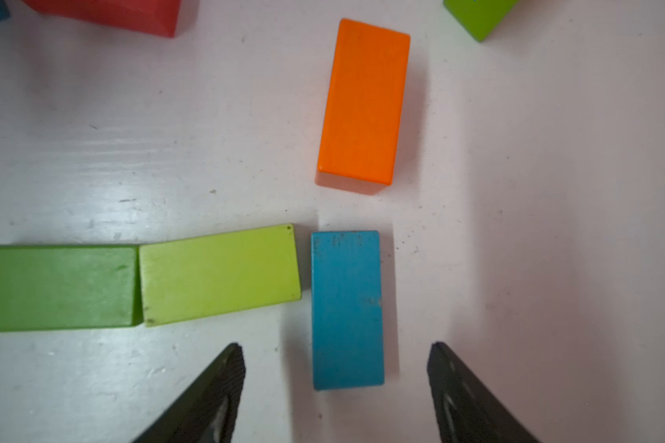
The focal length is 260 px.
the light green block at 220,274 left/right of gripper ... Left.
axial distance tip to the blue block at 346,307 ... 0.7 in.
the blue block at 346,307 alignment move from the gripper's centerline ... Right: 0.1 in; up: 0.2 in.
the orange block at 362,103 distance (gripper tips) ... 3.5 in.
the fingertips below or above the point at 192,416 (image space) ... Above.
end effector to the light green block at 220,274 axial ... 0.8 in.
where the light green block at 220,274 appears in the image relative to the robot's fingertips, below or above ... Above.
